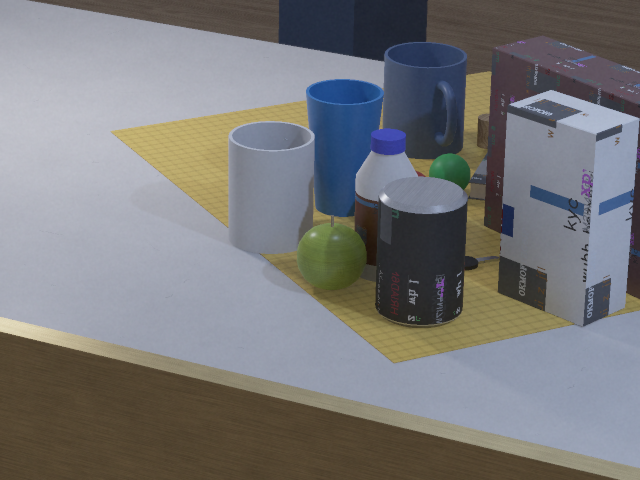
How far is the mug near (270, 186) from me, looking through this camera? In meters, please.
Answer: 2.07
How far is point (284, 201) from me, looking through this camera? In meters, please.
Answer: 2.08
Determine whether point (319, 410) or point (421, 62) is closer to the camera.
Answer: point (319, 410)
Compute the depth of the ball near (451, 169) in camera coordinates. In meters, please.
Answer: 2.21
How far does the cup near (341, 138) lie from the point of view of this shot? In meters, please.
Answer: 2.14
